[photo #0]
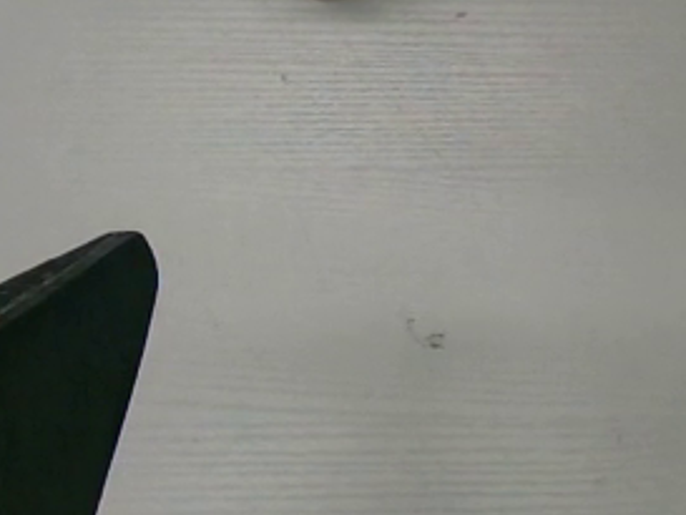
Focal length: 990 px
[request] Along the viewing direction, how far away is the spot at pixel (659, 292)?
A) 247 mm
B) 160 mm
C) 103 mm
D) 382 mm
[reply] D
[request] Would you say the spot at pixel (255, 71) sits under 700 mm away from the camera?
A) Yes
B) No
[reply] A
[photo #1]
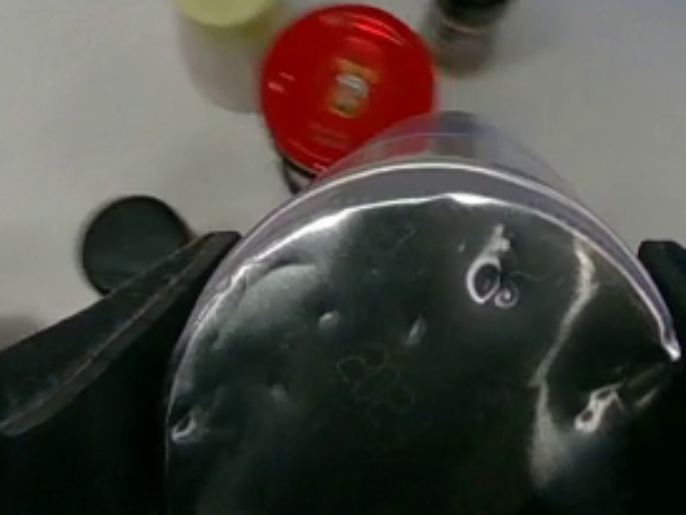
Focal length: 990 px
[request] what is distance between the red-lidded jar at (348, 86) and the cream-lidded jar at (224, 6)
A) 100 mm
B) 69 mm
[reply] B
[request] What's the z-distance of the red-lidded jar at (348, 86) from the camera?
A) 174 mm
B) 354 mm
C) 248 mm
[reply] B
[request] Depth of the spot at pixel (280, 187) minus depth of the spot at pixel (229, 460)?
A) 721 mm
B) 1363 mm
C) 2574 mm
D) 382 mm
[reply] D
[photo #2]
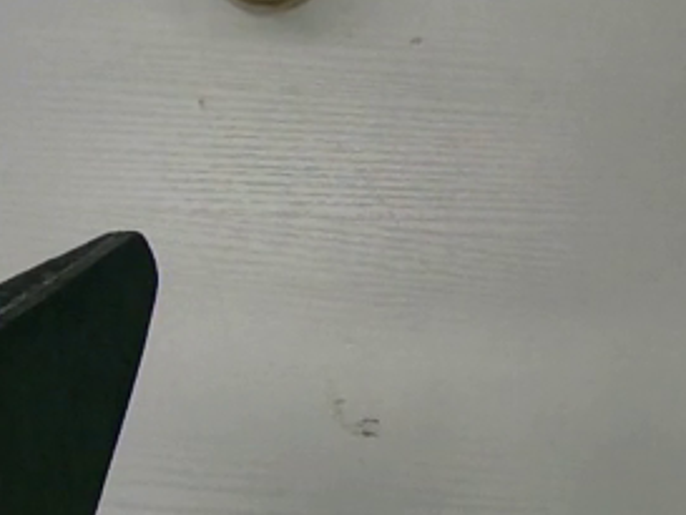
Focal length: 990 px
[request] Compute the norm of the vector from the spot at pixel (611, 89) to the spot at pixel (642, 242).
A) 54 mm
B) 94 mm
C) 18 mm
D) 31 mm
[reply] A
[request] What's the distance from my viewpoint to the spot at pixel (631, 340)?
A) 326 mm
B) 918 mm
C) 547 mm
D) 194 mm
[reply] A
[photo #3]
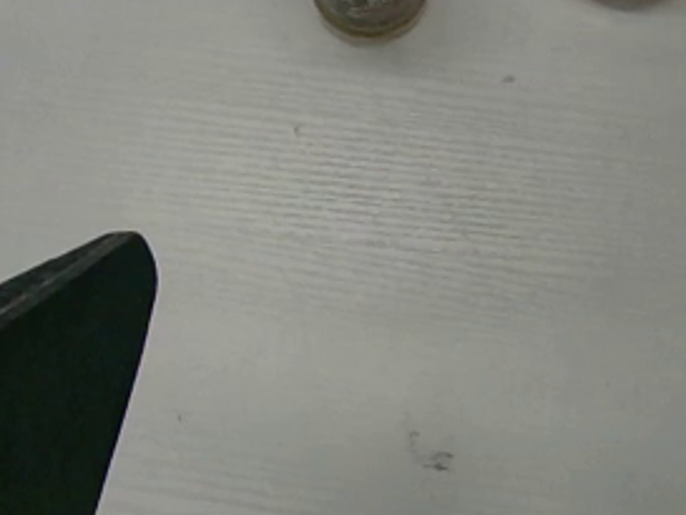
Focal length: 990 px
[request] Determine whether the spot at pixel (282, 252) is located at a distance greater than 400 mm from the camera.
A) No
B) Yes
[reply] A
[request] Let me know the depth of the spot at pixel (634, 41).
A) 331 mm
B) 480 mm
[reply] A
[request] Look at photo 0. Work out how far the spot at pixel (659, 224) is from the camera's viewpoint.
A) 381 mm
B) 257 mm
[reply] A
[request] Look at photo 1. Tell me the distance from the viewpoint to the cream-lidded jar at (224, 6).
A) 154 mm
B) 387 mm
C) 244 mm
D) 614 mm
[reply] B
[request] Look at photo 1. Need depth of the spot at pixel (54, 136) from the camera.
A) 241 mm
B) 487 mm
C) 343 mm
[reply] B
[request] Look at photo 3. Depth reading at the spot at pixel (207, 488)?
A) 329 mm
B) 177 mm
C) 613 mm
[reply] A
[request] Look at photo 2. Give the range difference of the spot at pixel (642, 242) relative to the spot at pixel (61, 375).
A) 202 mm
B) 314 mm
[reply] A
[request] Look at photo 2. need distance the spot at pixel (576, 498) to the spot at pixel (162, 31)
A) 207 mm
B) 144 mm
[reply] A
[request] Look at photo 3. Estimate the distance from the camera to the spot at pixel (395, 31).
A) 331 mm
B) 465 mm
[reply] A
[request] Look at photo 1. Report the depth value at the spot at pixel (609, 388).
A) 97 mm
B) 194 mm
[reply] A
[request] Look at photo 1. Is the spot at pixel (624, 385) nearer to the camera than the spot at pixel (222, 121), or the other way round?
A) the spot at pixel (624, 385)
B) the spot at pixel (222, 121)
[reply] A
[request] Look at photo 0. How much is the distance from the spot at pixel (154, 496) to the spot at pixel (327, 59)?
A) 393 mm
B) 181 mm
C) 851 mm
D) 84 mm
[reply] B
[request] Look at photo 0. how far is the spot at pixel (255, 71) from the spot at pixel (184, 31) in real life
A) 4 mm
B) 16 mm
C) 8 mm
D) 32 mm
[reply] D
